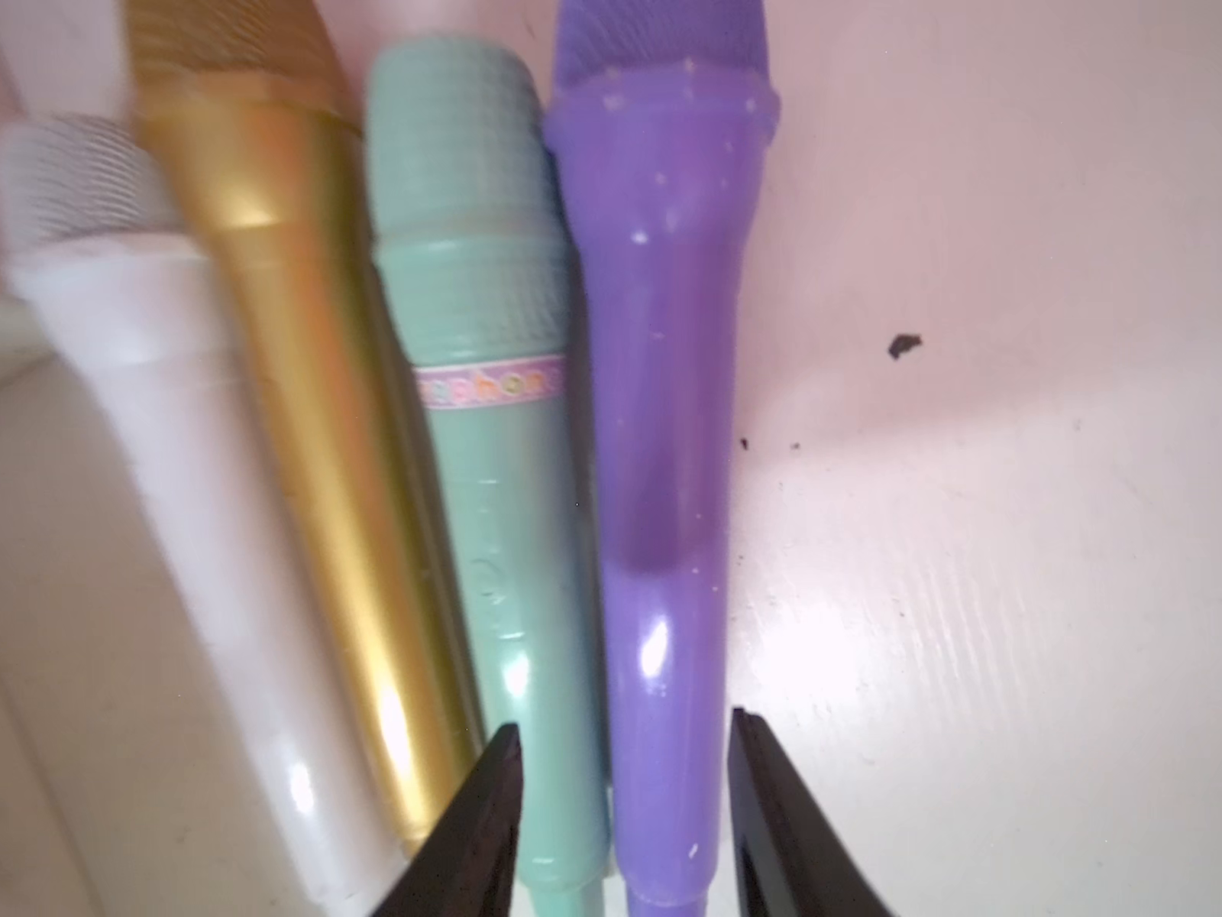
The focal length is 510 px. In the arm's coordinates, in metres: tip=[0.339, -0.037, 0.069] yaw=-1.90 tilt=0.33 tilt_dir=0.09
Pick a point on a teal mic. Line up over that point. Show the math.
Teal mic: pixel (473, 253)
Going straight down, the gripper lands at: (640, 691)
Gap right in the image ≈ -0.035 m
Gap up in the image ≈ 0.086 m
Image right, in the arm's axes = (cos(yaw), sin(yaw)) = (cos(-1.90), sin(-1.90)) = (-0.323, -0.946)
Image up, in the arm's axes = (-sin(yaw), cos(yaw)) = (0.946, -0.323)
Move = gap right · image right + gap up · image up = -0.035 · (-0.323, -0.946) + 0.086 · (0.946, -0.323) = (0.093, 0.005) m
New position = tip + move = (0.339, -0.037) + (0.093, 0.005) = (0.432, -0.032) m
Distance to move = √(0.093² + 0.005²) = 0.093 m
Lined up to begin with (within 0.02 m)? 0.093 ≥ 0.02, so no
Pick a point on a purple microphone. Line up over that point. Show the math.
Purple microphone: pixel (666, 106)
Going straight down, the gripper lands at: (640, 691)
Gap right in the image ≈ 0.004 m
Gap up in the image ≈ 0.106 m
Image right, in the arm's axes = (cos(yaw), sin(yaw)) = (cos(-1.90), sin(-1.90)) = (-0.323, -0.946)
Image up, in the arm's axes = (-sin(yaw), cos(yaw)) = (0.946, -0.323)
Move = gap right · image right + gap up · image up = 0.004 · (-0.323, -0.946) + 0.106 · (0.946, -0.323) = (0.099, -0.038) m
New position = tip + move = (0.339, -0.037) + (0.099, -0.038) = (0.438, -0.075) m
Distance to move = √(0.099² + (-0.038)²) = 0.106 m
Lined up to begin with (within 0.02 m)? 0.106 ≥ 0.02, so no
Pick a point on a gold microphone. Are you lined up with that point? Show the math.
Gold microphone: pixel (244, 112)
Going straight down, the gripper lands at: (640, 691)
Gap right in the image ≈ -0.086 m
Gap up in the image ≈ 0.114 m
Image right, in the arm's axes = (cos(yaw), sin(yaw)) = (cos(-1.90), sin(-1.90)) = (-0.323, -0.946)
Image up, in the arm's axes = (-sin(yaw), cos(yaw)) = (0.946, -0.323)
Move = gap right · image right + gap up · image up = -0.086 · (-0.323, -0.946) + 0.114 · (0.946, -0.323) = (0.136, 0.045) m
New position = tip + move = (0.339, -0.037) + (0.136, 0.045) = (0.475, 0.008) m
Distance to move = √(0.136² + 0.045²) = 0.143 m
Lined up (within 0.02 m)? 0.143 ≥ 0.02, so no
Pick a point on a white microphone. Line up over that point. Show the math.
White microphone: pixel (106, 265)
Going straight down, the gripper lands at: (640, 691)
Gap right in the image ≈ -0.125 m
Gap up in the image ≈ 0.086 m
Image right, in the arm's axes = (cos(yaw), sin(yaw)) = (cos(-1.90), sin(-1.90)) = (-0.323, -0.946)
Image up, in the arm's axes = (-sin(yaw), cos(yaw)) = (0.946, -0.323)
Move = gap right · image right + gap up · image up = -0.125 · (-0.323, -0.946) + 0.086 · (0.946, -0.323) = (0.122, 0.090) m
New position = tip + move = (0.339, -0.037) + (0.122, 0.090) = (0.461, 0.053) m
Distance to move = √(0.122² + 0.090²) = 0.152 m
Lined up to begin with (within 0.02 m)? 0.152 ≥ 0.02, so no
